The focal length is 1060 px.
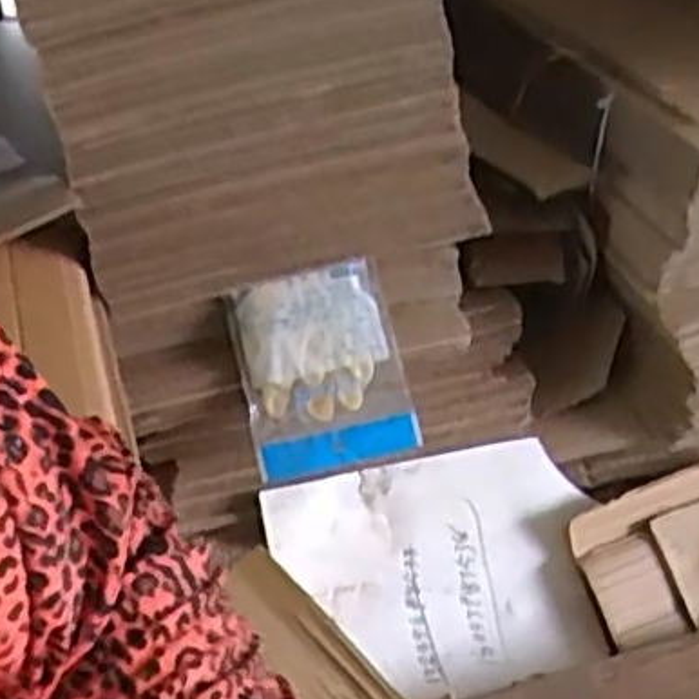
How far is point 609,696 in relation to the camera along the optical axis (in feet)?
2.880

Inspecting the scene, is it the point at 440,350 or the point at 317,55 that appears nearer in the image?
the point at 317,55

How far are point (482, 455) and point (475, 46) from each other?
0.411 m

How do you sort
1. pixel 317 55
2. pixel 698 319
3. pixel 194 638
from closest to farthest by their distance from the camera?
pixel 194 638 → pixel 317 55 → pixel 698 319

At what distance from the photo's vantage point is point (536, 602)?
98.2 cm

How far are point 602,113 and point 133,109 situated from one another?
0.433 meters

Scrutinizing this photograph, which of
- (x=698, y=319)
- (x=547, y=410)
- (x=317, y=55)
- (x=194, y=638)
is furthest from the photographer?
(x=547, y=410)

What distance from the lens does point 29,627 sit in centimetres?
27.0

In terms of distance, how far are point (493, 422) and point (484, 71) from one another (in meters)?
0.355

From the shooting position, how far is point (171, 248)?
0.887m

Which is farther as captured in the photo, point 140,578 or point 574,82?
point 574,82

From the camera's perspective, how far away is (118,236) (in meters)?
0.870

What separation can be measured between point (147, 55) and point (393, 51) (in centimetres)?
19.5

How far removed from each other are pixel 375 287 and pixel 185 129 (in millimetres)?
211

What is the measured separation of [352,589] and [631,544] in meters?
0.262

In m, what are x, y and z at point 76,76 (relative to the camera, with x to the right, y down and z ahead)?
(-0.202, -0.202, 0.784)

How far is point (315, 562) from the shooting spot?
0.927 meters

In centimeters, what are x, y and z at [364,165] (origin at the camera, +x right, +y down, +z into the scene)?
(1.3, -15.4, 89.1)

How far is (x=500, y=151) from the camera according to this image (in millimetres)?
1051

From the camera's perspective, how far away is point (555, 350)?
106.8cm

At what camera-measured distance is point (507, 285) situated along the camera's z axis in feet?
3.380

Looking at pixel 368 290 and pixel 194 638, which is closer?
pixel 194 638

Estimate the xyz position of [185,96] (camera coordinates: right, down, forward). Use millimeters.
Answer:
(-128, -196, 825)
